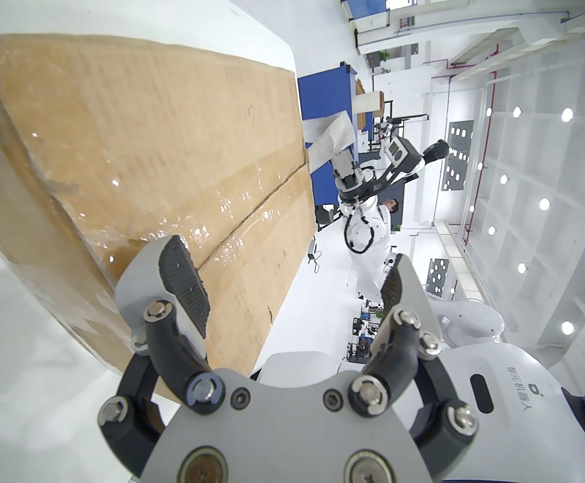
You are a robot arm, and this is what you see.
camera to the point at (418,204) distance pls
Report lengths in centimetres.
Roughly 771.1 cm.
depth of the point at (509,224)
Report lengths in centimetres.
Roughly 679.8 cm.
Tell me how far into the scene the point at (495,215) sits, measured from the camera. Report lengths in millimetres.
Roughly 7423 mm.
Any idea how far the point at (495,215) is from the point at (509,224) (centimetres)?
Roughly 73.0 cm.
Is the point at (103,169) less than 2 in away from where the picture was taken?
No.
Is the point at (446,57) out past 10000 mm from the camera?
No.
